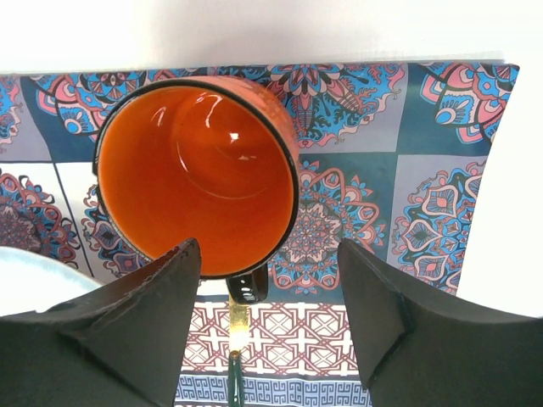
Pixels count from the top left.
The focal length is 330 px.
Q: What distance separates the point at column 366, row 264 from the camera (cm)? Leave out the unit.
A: 10.8
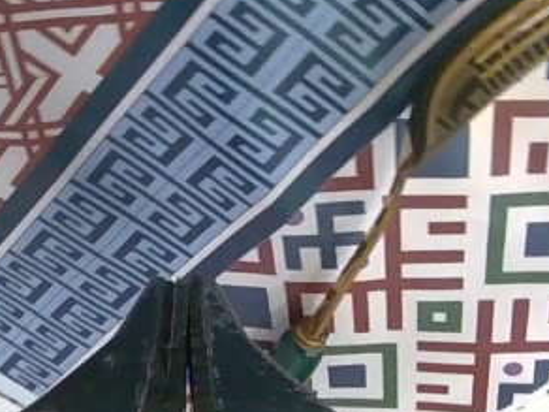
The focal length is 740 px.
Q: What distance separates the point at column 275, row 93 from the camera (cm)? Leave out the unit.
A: 14.8
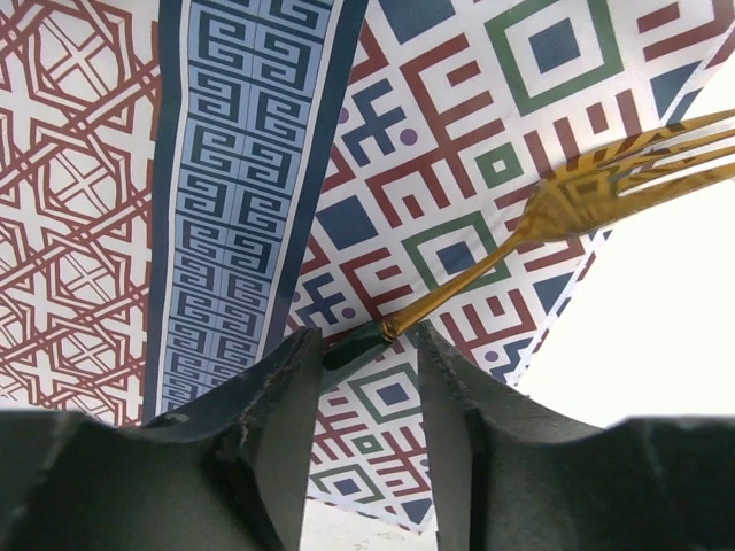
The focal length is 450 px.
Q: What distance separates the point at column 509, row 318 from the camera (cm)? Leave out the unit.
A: 14.8
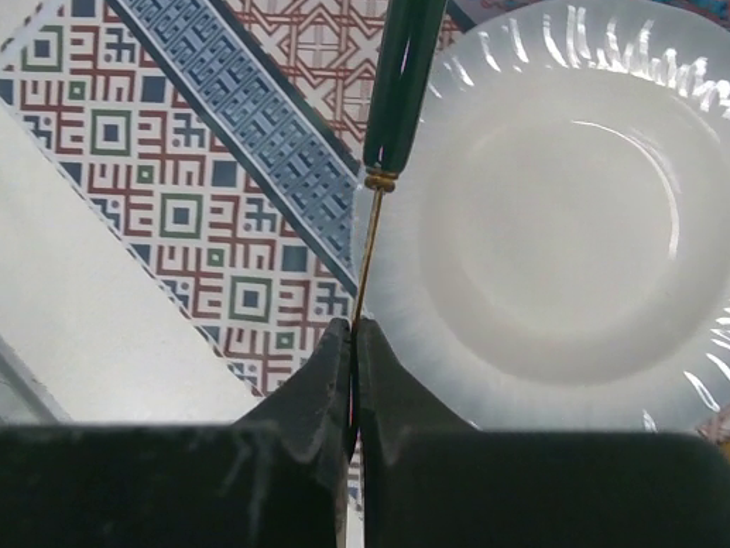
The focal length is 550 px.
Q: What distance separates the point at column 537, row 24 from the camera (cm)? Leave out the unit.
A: 24.0
